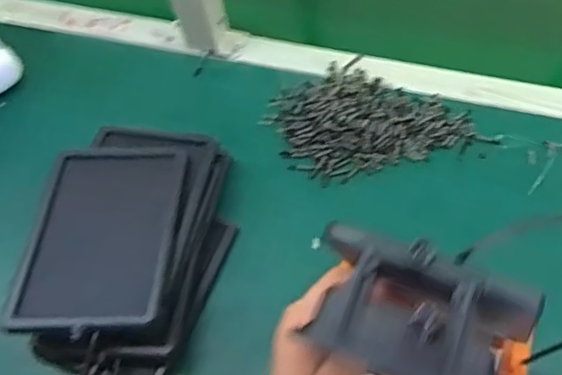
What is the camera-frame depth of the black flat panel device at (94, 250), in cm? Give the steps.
Opposite edges: (1, 327), (186, 154)
Actual size across the line of sight ~ 21.5 cm
Apparent size = sqrt((186 - 1)**2 + (327 - 154)**2) = 253 px
Focal length ~ 560 px
Depth = focal length * actual size / apparent size = 560 * 21.5 / 253 = 47.6 cm
